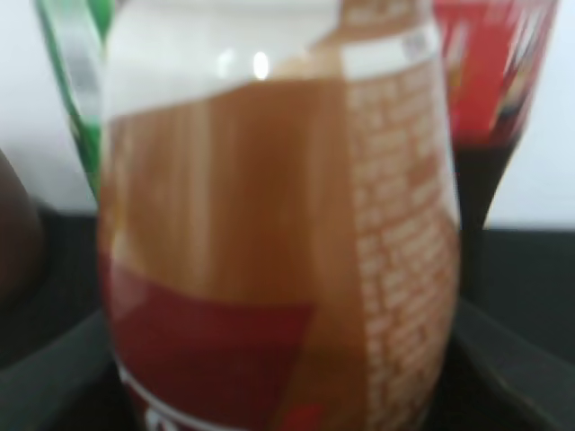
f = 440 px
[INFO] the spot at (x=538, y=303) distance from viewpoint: 214 mm
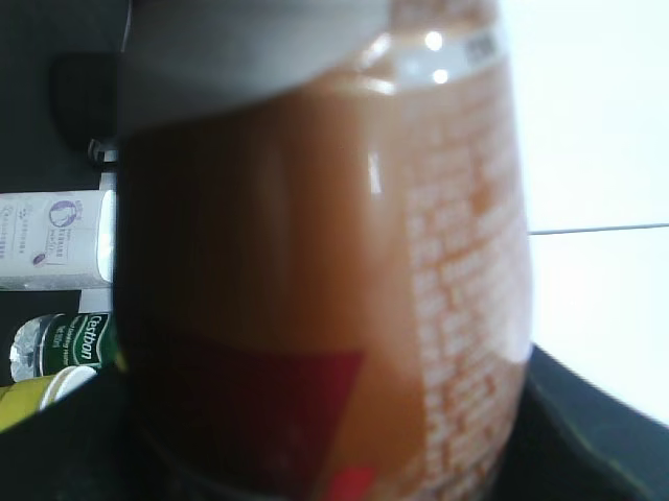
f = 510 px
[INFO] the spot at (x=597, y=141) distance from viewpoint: 501 mm
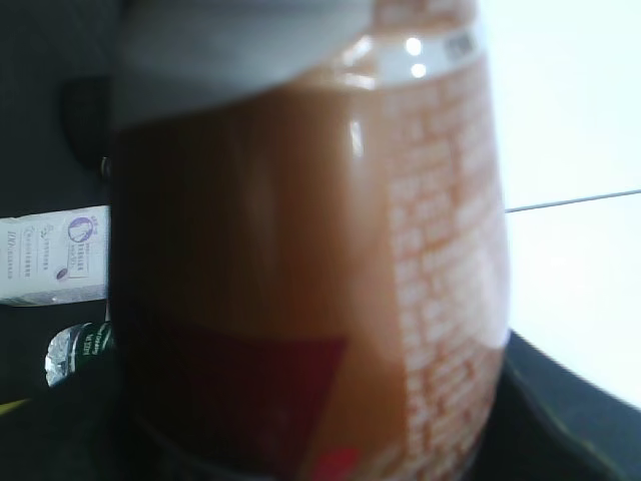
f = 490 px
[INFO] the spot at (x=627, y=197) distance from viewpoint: 476 mm
